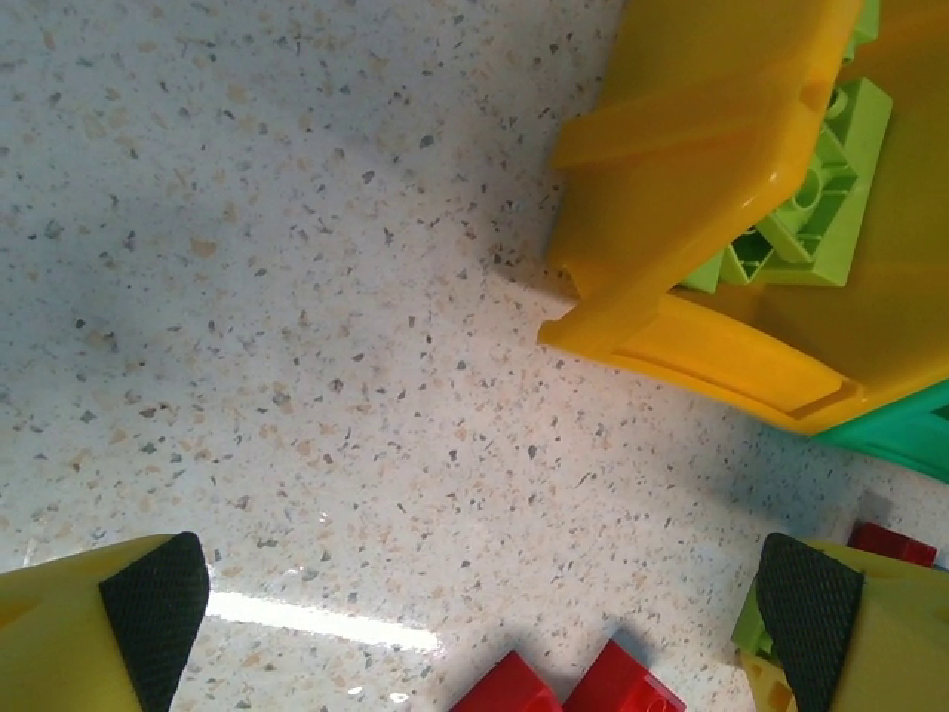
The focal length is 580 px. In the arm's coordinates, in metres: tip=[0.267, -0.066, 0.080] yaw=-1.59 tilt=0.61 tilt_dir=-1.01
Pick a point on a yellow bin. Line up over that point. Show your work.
Yellow bin: pixel (697, 141)
Going straight down, the gripper lands at: (349, 449)
Offset right in the image ~ 0.057 m
Offset up in the image ~ 0.074 m
Image right, in the arm's axes = (cos(yaw), sin(yaw)) = (cos(-1.59), sin(-1.59)) = (-0.019, -1.000)
Image up, in the arm's axes = (-sin(yaw), cos(yaw)) = (1.000, -0.019)
Move = offset right * image right + offset up * image up = 0.057 * (-0.019, -1.000) + 0.074 * (1.000, -0.019) = (0.073, -0.058) m
Goal = tip + move = (0.267, -0.066) + (0.073, -0.058) = (0.340, -0.124) m
Length of the move = sqrt(0.073**2 + (-0.058)**2) = 0.093 m
Already lined up (within 0.02 m)? 0.093 >= 0.02, so no
